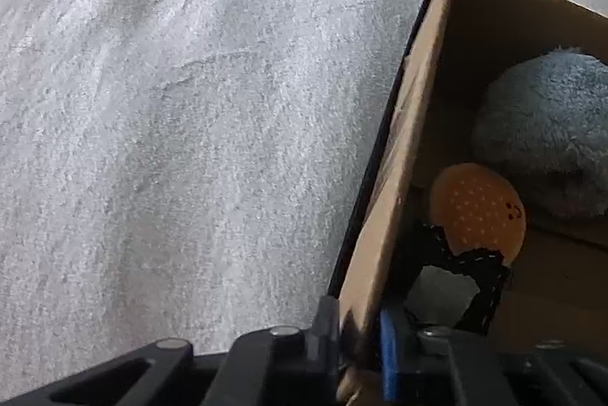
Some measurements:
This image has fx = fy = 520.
> An arrow drawn on the photo from the grey fluffy plush to the black pouch points which way horizontally, left or right?
left
> Sorting the image centre and the orange dotted soft toy by x ascending, which comes first, the object or the centre?
the centre
> To shove the black pouch toward the middle of the image, which side of it do you press on, right or left?
right
> Should the camera swing left or right to carry the grey fluffy plush away from the centre of the view?
left
